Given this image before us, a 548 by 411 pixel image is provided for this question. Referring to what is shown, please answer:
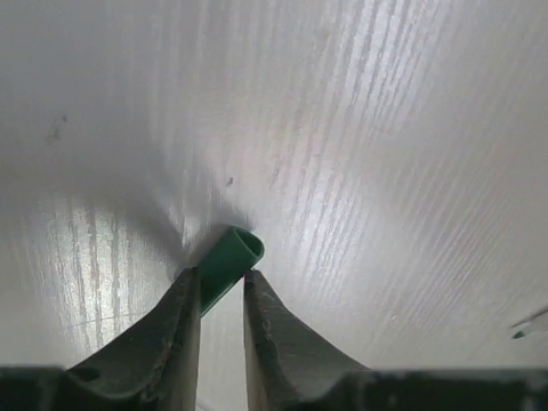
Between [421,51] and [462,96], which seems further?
[462,96]

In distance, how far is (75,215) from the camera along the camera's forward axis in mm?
117

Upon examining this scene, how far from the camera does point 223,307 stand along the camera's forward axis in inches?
6.89

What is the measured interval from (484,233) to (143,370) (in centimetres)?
19.5

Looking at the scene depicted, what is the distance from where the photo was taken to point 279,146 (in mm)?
133

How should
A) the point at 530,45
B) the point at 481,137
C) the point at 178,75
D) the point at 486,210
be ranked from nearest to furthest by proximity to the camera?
1. the point at 178,75
2. the point at 530,45
3. the point at 481,137
4. the point at 486,210

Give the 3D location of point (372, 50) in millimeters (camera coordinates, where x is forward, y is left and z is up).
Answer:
(125, -24, 38)

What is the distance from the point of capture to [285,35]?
0.110 meters

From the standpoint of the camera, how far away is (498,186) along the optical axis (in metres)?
0.204

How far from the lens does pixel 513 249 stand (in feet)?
0.847

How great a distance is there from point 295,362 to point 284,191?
0.075 m

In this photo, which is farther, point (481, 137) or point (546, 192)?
point (546, 192)

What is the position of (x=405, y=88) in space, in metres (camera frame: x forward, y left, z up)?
(0.140, -0.036, 0.032)

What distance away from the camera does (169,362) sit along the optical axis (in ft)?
0.251

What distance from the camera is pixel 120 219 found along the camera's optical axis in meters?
0.125

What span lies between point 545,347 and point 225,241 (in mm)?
417

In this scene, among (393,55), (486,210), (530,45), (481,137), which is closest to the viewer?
(393,55)

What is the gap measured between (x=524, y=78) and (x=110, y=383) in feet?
0.505

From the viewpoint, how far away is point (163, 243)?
0.139m

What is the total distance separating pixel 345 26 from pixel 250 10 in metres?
0.026

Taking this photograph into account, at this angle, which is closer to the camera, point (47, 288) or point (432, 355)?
point (47, 288)

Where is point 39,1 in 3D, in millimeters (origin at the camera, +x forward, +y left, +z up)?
(82, 41, 35)

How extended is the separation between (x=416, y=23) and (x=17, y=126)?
0.096 m
